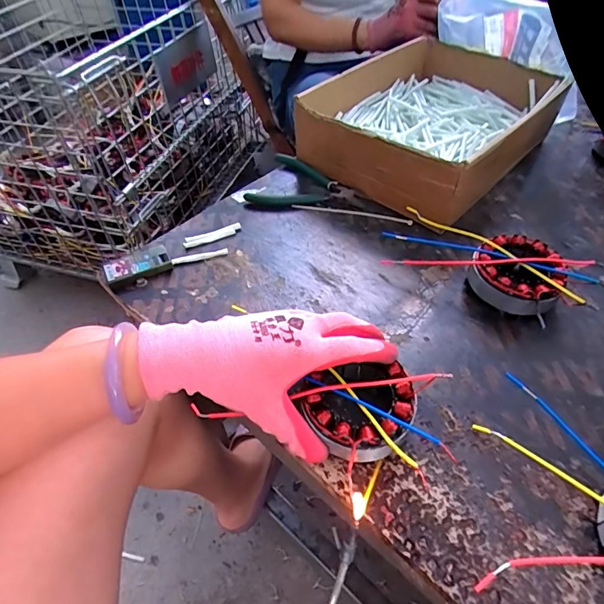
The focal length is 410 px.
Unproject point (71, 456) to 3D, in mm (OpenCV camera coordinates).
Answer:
(-163, 109, 293)

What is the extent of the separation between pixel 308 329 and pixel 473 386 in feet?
0.541

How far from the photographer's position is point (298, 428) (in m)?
0.295

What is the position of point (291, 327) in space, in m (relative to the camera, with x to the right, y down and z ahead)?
(-0.008, 0.018, 0.291)

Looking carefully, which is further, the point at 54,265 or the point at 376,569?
the point at 54,265

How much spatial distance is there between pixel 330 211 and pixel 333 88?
180 mm

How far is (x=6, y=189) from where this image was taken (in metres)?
1.109

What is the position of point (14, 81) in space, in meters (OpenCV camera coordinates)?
(-0.794, -0.609, 1.143)

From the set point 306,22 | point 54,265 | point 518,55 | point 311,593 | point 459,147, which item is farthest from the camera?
point 54,265

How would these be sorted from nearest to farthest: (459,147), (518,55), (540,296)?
(540,296) → (459,147) → (518,55)

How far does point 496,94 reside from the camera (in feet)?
2.119

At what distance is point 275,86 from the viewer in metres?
1.023

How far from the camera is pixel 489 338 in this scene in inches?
15.41

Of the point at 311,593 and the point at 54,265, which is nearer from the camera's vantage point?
the point at 311,593

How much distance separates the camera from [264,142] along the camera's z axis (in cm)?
154.2

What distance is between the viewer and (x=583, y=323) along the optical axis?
0.400 metres

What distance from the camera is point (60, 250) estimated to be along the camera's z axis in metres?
1.084

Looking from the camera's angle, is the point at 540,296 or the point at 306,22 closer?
the point at 540,296

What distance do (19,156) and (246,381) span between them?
1.230 m

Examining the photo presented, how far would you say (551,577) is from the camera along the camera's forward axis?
0.875 feet

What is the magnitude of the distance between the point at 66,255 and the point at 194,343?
1001mm

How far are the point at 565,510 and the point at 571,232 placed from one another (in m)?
0.332

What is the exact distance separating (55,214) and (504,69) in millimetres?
974
